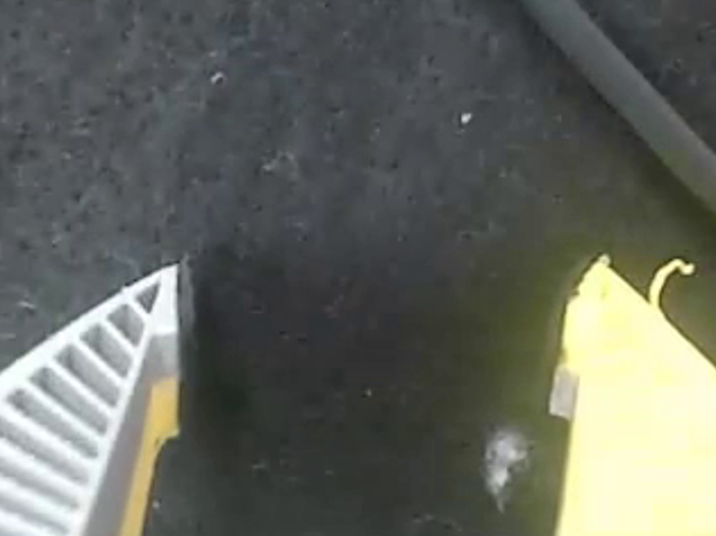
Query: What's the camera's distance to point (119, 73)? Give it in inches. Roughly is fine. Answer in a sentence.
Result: As far as I can tell, point (119, 73) is 5 inches from the camera.
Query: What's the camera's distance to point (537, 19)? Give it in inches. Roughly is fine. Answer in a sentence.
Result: As far as I can tell, point (537, 19) is 5 inches from the camera.
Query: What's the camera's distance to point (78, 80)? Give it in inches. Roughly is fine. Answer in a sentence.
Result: As far as I can tell, point (78, 80) is 5 inches from the camera.
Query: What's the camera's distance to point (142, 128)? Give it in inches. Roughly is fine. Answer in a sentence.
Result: As far as I can tell, point (142, 128) is 5 inches from the camera.
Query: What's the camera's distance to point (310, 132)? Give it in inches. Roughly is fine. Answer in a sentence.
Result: As far as I can tell, point (310, 132) is 5 inches from the camera.
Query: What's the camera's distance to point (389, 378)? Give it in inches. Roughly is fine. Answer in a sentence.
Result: As far as I can tell, point (389, 378) is 5 inches from the camera.
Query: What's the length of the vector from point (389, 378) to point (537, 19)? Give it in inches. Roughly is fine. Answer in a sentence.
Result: The estimated distance from point (537, 19) to point (389, 378) is 2 inches.
